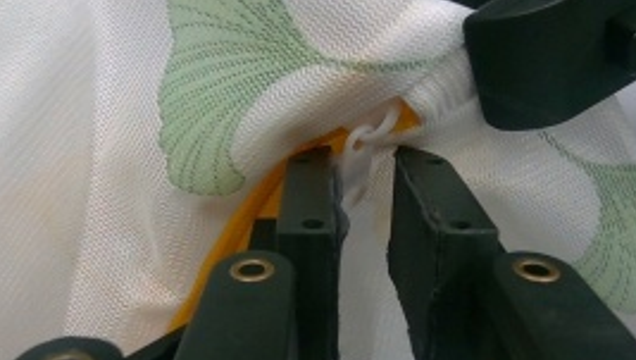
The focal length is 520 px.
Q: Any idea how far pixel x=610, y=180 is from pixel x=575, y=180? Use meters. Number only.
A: 0.015
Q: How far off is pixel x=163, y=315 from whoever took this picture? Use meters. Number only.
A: 0.133
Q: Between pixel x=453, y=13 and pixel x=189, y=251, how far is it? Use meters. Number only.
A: 0.085
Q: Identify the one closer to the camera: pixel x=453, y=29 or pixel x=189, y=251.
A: pixel x=453, y=29
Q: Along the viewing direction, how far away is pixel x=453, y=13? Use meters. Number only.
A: 0.109
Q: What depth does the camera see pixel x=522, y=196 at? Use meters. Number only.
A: 0.116
